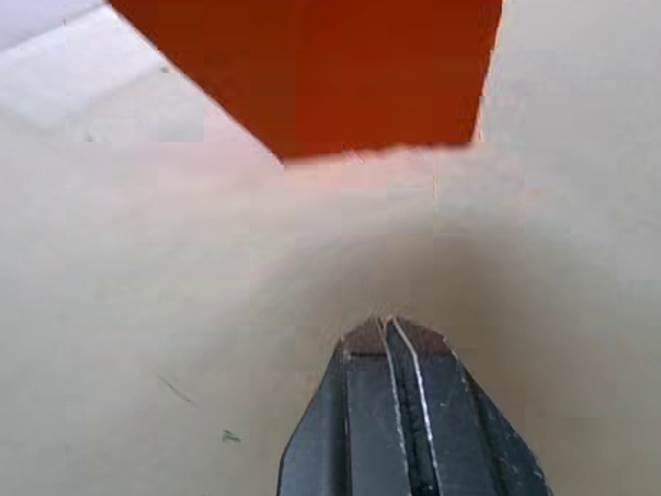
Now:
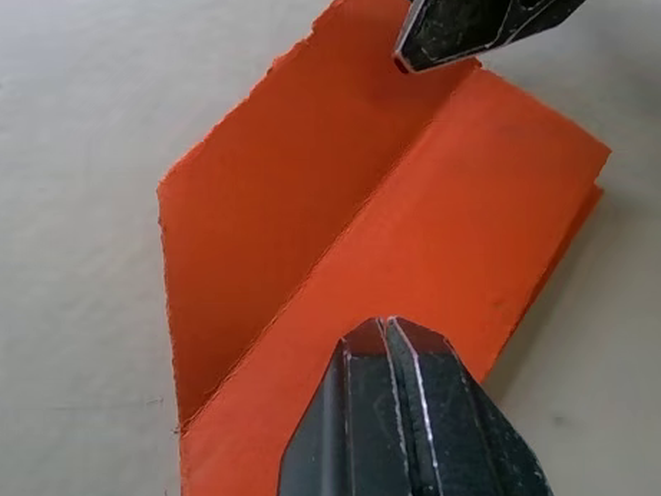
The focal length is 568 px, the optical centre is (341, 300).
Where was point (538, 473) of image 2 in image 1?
on the gripper
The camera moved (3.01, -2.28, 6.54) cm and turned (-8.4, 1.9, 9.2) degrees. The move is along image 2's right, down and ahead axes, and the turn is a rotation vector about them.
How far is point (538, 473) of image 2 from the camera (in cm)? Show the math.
In image 1: it moves with the camera, so can't triangulate
Estimated depth ≈ 6.4 cm
